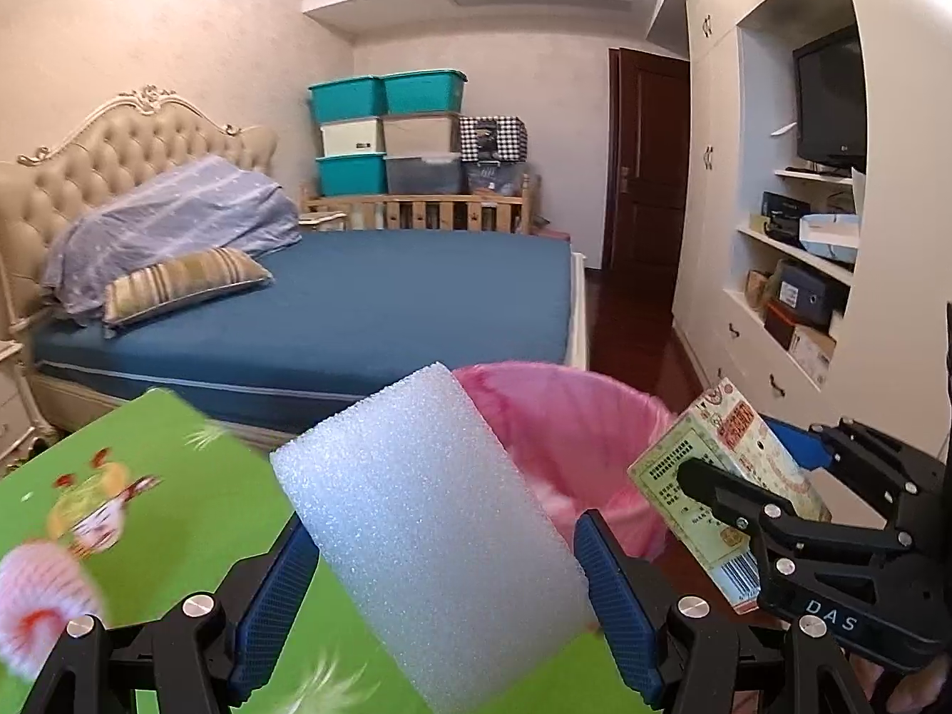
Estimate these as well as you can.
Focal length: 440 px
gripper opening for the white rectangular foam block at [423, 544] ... 2.0 inches.
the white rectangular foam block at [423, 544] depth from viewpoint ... 3.8 inches.
